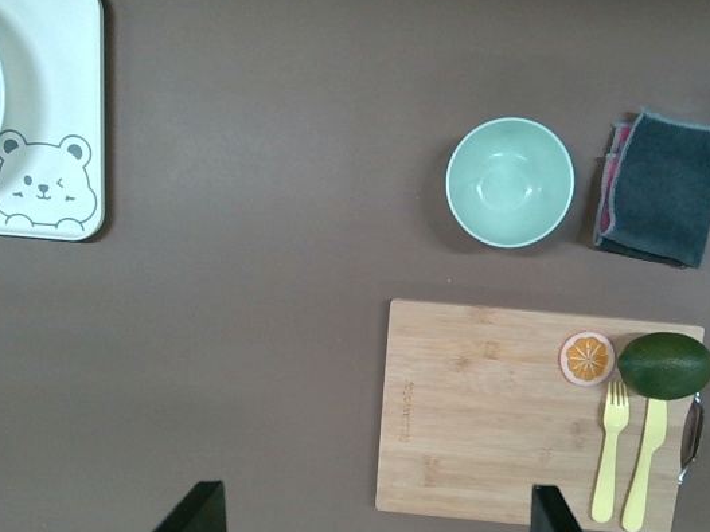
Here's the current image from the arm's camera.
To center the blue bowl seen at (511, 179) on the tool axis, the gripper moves eleven centimetres right and fifteen centimetres up.
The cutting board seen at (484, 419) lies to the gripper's right.
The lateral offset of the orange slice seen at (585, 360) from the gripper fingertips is nineteen centimetres right.
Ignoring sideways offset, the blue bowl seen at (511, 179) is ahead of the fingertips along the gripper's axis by thirty-eight centimetres.
